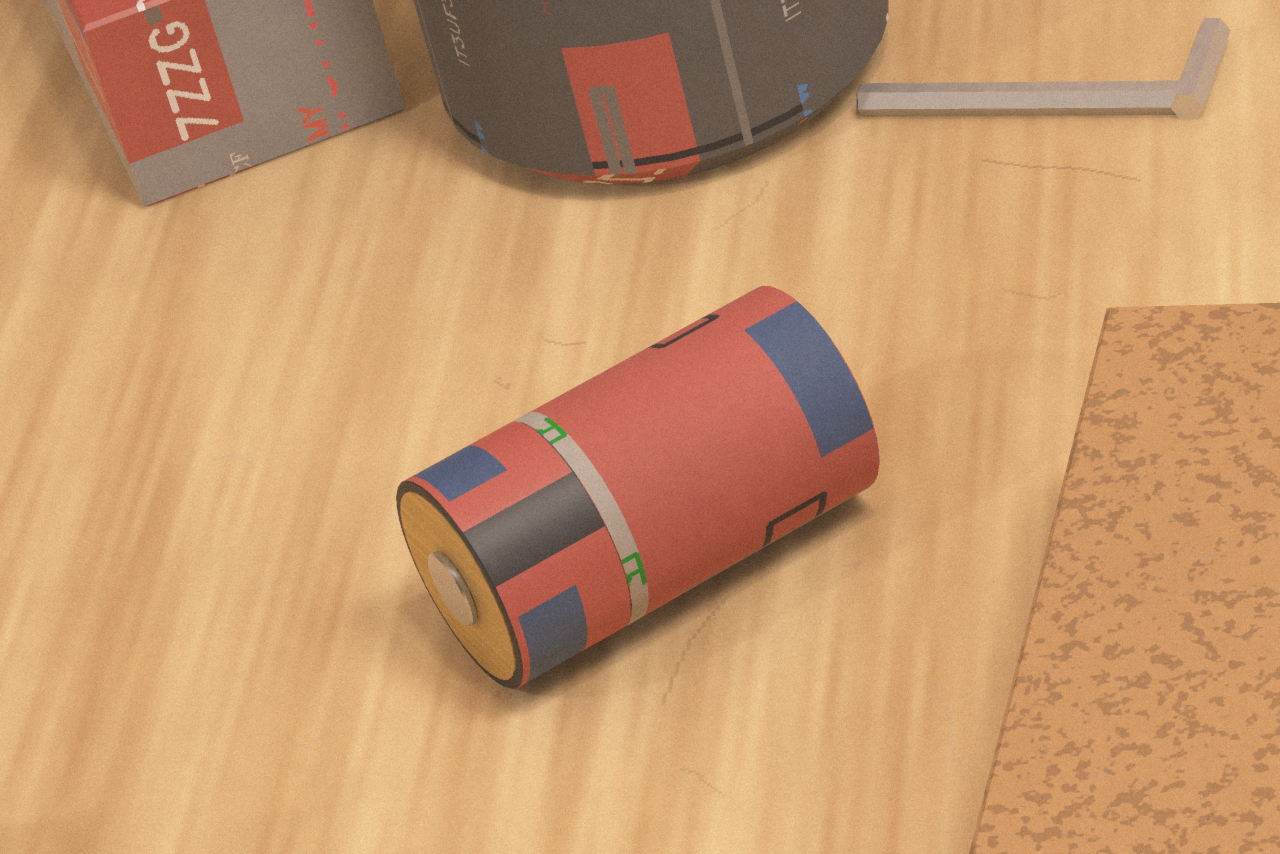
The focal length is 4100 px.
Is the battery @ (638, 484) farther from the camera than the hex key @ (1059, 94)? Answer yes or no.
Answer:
No.
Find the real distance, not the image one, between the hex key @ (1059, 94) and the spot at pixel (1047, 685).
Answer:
About 18.3 cm.
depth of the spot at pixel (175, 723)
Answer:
About 58.8 cm.
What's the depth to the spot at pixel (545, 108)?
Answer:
About 66.2 cm.
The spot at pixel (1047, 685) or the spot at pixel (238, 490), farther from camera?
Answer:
The spot at pixel (238, 490).
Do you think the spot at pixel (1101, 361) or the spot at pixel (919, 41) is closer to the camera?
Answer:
The spot at pixel (1101, 361).
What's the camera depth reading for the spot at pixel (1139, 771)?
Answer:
About 48.3 cm.
